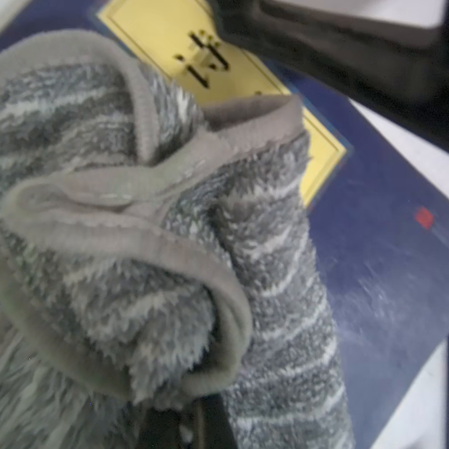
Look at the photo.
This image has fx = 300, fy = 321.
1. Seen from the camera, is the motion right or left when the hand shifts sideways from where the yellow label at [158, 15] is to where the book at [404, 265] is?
Right.
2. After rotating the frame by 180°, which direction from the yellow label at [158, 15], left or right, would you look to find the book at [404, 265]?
Left.
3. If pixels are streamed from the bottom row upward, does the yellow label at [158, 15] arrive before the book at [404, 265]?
No.
